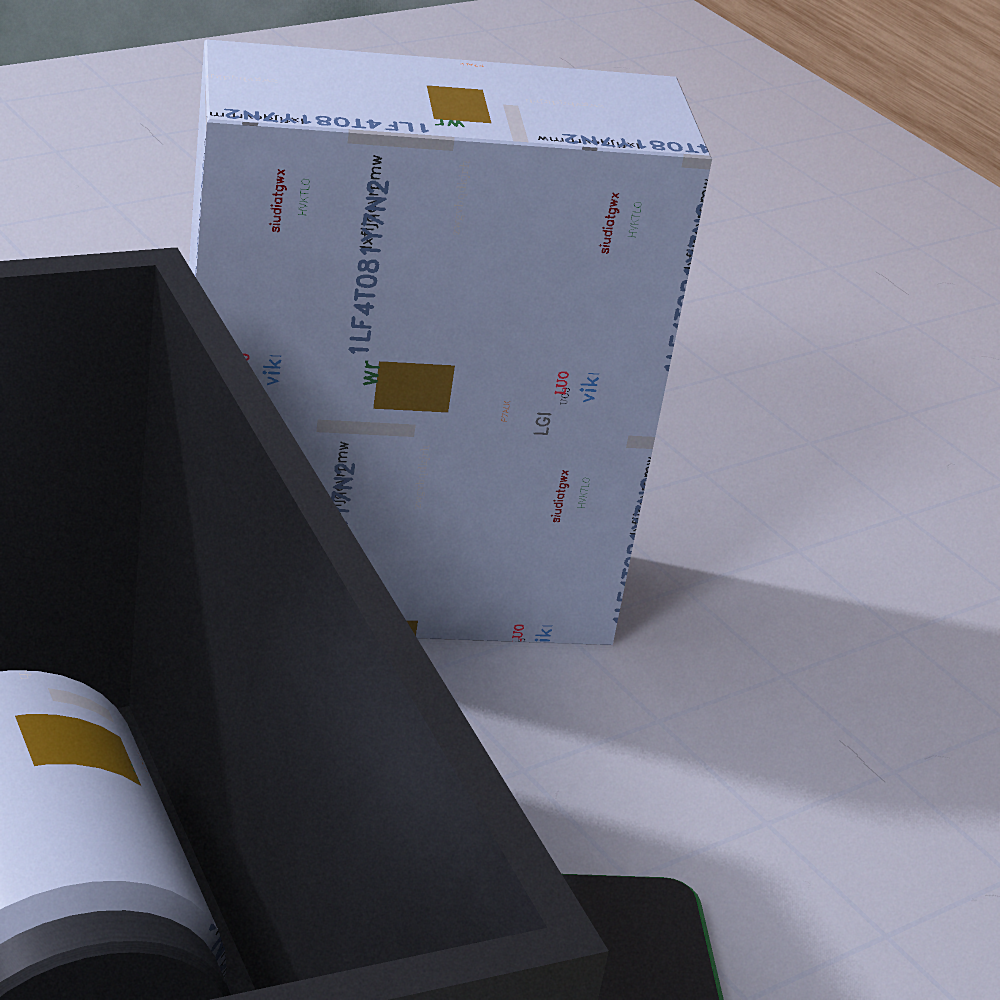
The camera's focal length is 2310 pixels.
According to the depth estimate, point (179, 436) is 67.6 centimetres from the camera.
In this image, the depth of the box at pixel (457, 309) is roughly 75.0 centimetres.
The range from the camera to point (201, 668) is 68.4 centimetres.
